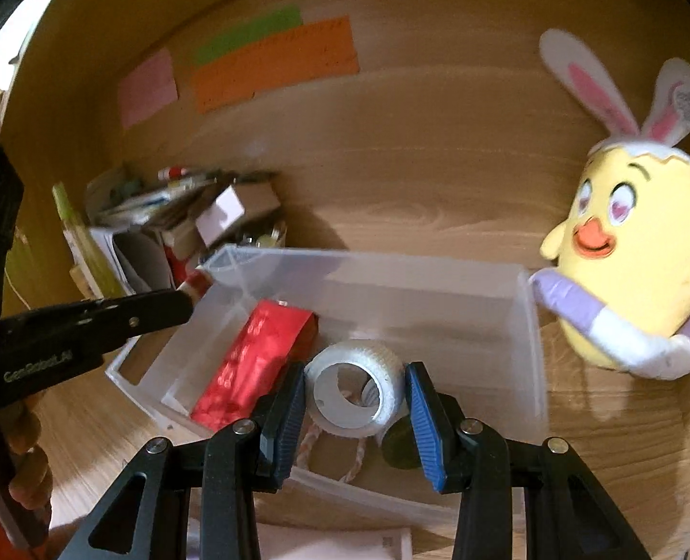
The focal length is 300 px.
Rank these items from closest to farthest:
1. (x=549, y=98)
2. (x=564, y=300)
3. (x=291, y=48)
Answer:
1. (x=564, y=300)
2. (x=549, y=98)
3. (x=291, y=48)

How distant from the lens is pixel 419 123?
0.248m

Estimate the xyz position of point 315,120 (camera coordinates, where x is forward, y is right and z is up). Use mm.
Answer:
(277, -32, 167)

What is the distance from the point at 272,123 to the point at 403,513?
1.146 ft

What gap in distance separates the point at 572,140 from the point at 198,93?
42.0 centimetres

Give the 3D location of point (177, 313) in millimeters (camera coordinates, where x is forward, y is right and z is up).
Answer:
(144, -93, -17)

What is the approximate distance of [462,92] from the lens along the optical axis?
215mm

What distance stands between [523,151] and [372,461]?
0.289m

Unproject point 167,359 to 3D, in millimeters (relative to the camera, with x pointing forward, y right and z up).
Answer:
(204, -145, -62)

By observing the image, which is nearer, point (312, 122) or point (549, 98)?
point (549, 98)

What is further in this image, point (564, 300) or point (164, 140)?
point (164, 140)

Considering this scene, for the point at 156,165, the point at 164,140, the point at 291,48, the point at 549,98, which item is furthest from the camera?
the point at 156,165

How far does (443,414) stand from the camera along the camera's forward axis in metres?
0.081

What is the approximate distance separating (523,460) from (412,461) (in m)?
0.086

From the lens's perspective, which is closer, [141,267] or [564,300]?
[564,300]

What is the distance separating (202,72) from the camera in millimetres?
268

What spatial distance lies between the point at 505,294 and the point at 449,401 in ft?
0.448

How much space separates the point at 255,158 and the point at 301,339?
8.85 inches

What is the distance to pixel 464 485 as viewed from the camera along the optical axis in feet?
0.191

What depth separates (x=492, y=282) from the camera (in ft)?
0.634

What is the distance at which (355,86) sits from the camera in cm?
24.4

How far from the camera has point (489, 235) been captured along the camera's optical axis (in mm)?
288

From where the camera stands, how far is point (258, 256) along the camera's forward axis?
257 mm
